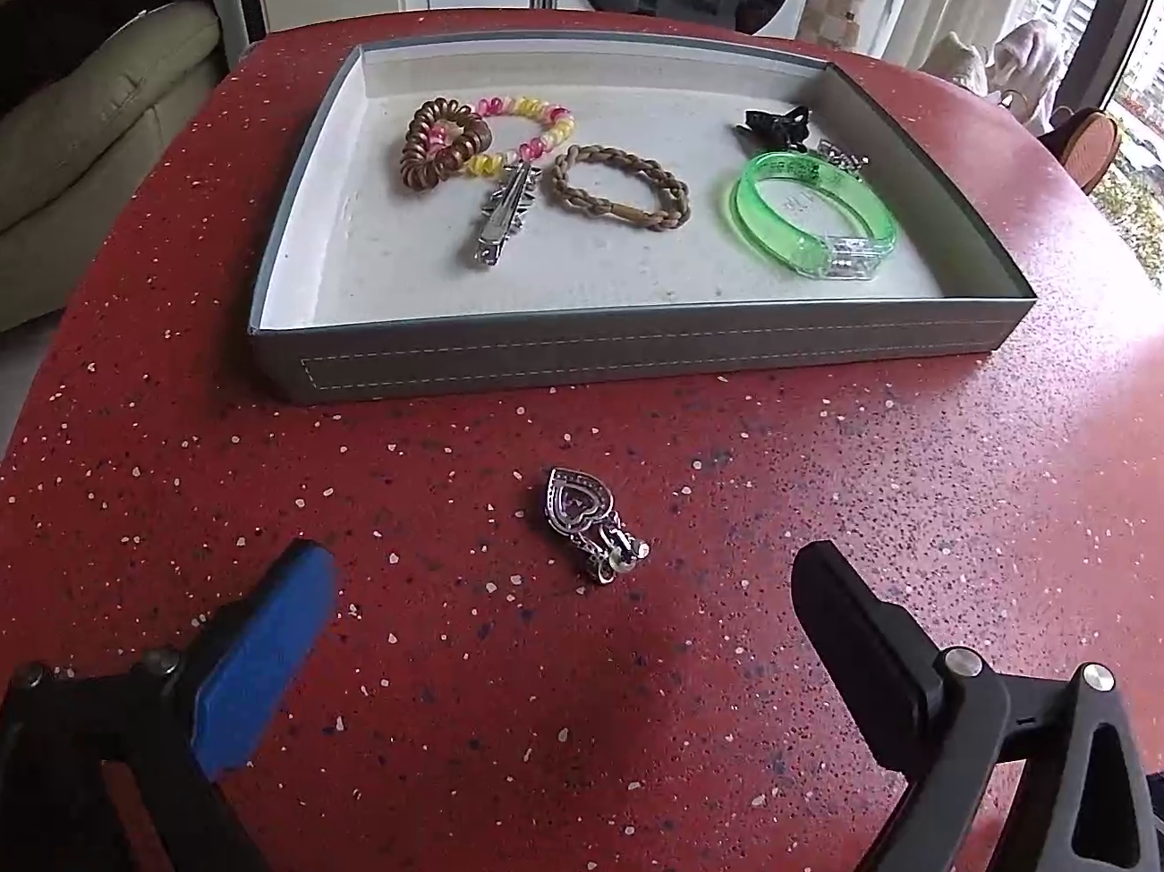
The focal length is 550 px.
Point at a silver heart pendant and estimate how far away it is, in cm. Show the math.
Pixel: (590, 521)
Edge pixels: (549, 472), (631, 570)
Span in pixels = √((631 − 549)² + (570 − 472)²) = 128 px
Actual span ≈ 3.5 cm
Depth = focal length × actual span ÷ span in pixels = 550 × 3.5 ÷ 128 = 15.0 cm
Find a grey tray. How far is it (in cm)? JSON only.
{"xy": [629, 356], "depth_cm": 15.9}
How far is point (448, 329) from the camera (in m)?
0.14
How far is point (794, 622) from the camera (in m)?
0.13
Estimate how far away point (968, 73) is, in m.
0.59
